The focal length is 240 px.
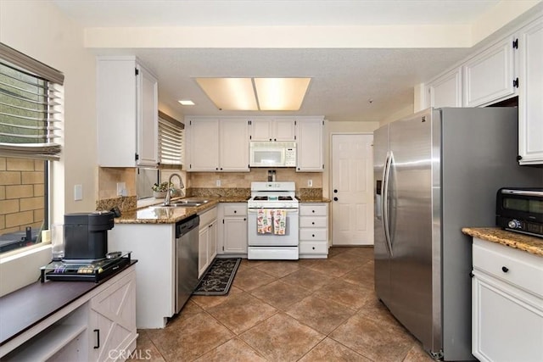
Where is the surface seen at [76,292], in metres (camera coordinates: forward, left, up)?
(1.27, 1.02, -0.59)

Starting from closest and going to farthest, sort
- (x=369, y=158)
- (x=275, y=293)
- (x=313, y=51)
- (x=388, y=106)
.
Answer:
(x=313, y=51) → (x=275, y=293) → (x=388, y=106) → (x=369, y=158)

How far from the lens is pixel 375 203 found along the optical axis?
2.38 metres

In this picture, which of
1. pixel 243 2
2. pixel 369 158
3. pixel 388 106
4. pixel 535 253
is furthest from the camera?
pixel 369 158

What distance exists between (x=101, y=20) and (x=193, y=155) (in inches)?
90.7

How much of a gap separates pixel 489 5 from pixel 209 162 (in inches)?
140

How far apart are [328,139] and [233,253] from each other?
2515mm

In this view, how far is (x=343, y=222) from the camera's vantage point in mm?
4363

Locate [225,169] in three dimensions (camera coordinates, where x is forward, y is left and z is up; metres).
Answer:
(4.04, 0.77, 0.20)

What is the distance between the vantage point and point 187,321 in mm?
2100

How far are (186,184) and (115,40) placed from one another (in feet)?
8.21

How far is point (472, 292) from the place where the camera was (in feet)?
5.28

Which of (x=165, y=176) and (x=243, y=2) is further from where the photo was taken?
(x=165, y=176)

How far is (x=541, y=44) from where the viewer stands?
150 centimetres

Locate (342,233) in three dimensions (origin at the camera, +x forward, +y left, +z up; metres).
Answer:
(4.36, -1.27, -0.94)

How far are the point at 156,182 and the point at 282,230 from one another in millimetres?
1950

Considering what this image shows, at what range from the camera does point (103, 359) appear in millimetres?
1420

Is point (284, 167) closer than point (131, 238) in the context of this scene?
No

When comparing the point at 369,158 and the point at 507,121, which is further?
the point at 369,158

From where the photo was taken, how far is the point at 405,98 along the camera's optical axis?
310 centimetres

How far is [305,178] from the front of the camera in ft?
14.1

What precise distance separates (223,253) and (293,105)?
2.46m

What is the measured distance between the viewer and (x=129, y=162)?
212 cm
